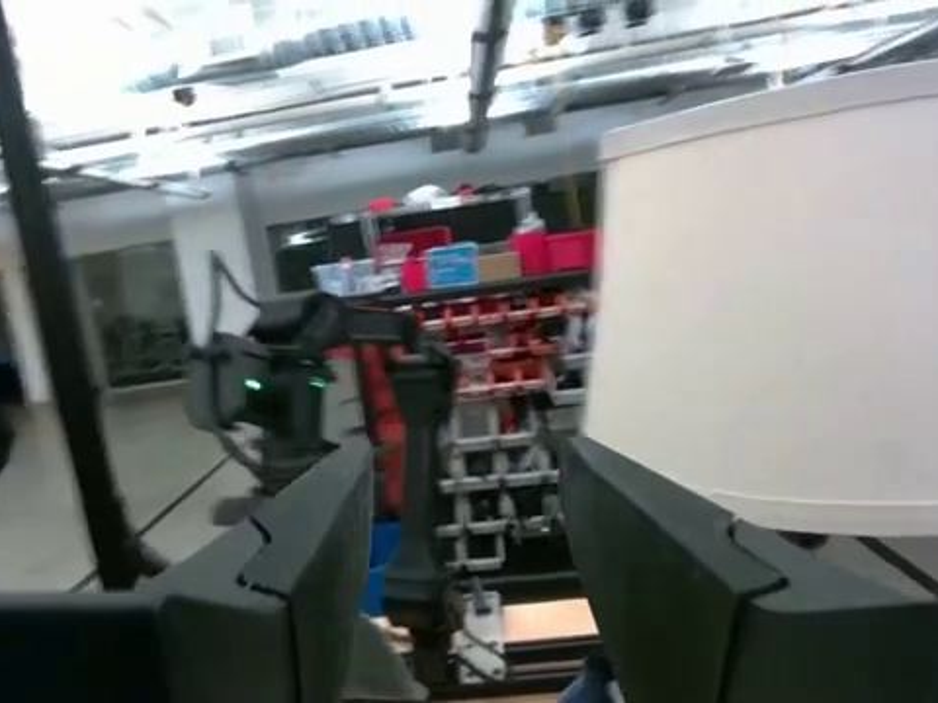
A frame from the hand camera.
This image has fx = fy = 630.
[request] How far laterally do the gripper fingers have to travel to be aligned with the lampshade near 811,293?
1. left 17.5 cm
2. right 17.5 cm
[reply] 2
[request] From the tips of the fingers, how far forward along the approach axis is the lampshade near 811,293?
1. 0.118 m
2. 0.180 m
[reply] 2
